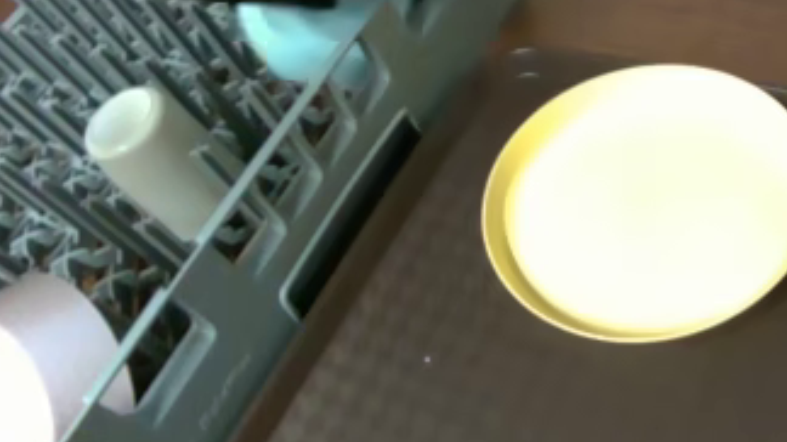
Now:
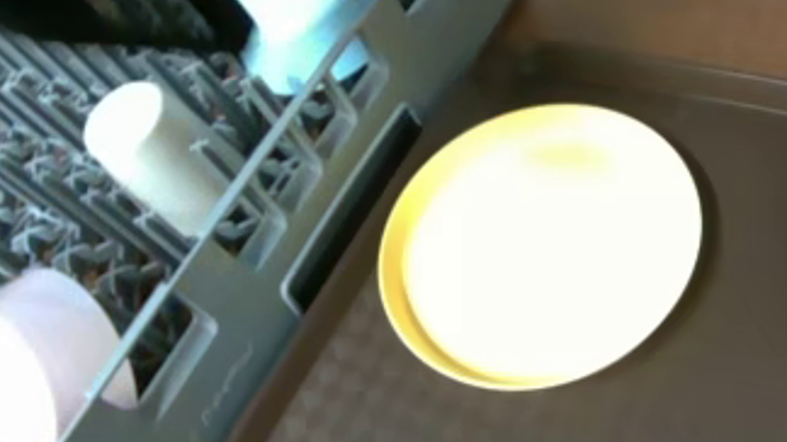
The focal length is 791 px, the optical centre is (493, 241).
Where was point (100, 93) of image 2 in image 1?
[100, 98]
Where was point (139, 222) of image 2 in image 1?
[138, 227]
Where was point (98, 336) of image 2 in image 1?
[96, 341]
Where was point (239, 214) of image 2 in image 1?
[238, 220]
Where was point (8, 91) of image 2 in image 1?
[8, 95]
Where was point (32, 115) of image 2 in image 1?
[32, 119]
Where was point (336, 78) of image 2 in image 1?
[336, 84]
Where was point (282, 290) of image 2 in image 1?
[281, 296]
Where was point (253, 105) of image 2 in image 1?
[253, 111]
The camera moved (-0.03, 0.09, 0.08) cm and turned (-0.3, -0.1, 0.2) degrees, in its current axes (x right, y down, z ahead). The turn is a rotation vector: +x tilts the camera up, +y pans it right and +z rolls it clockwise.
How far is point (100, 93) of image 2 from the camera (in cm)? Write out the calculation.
In image 1: (100, 98)
Lens distortion: small
Without the rotation = (100, 98) rotated by (0.3, 0.1, -0.2) degrees = (101, 95)
Parallax in y = 95 - 93 = 2 px, too small to triangulate
Depth by eye: about 63.7 cm
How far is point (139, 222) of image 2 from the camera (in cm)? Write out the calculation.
In image 1: (138, 227)
Lens distortion: small
Without the rotation = (138, 227) rotated by (0.3, 0.1, -0.2) degrees = (140, 224)
Parallax in y = 224 - 222 = 2 px, too small to triangulate
Depth by eye: about 53.7 cm
